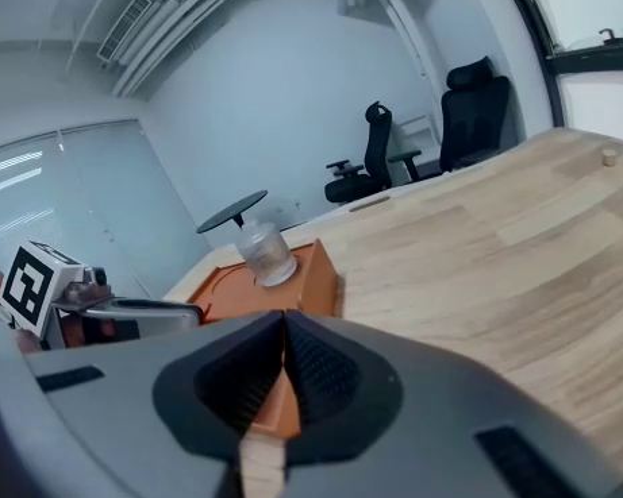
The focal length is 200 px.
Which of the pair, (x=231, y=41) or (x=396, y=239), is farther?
(x=231, y=41)

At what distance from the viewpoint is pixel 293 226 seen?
2.503 m

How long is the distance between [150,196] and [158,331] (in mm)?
2587

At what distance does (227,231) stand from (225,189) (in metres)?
0.595

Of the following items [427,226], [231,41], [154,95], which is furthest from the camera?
[154,95]

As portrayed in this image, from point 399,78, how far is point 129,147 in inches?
120.61

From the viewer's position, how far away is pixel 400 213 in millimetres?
453

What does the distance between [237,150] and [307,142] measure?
32.58 inches

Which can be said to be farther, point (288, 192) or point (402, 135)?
point (288, 192)

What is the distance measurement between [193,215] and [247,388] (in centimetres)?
297.7

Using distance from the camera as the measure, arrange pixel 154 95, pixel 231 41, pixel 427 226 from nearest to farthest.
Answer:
pixel 427 226 < pixel 231 41 < pixel 154 95

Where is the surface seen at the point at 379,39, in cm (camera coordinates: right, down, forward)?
(71.2, -186.3, 126.3)

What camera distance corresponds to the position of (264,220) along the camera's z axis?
2513mm

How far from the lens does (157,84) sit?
1.653 meters

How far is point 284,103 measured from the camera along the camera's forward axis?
1.717 meters

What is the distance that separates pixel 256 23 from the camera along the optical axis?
126.0 centimetres

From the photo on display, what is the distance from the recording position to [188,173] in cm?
226.5

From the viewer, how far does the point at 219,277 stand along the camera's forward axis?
397 millimetres

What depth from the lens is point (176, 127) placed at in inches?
76.61

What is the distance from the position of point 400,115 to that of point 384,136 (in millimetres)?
501

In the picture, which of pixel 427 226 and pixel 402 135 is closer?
pixel 427 226

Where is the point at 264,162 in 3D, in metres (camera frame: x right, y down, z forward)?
(-0.518, -0.960, 2.090)

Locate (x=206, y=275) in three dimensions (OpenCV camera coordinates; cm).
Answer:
(-34.7, 10.0, 63.2)
